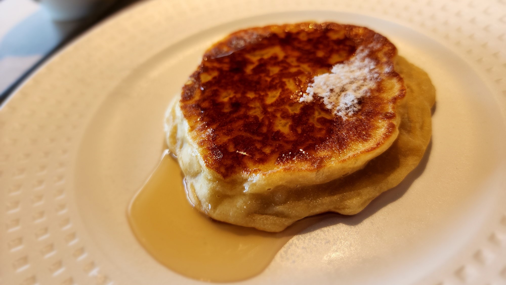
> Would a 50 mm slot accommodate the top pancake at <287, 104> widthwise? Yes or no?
no
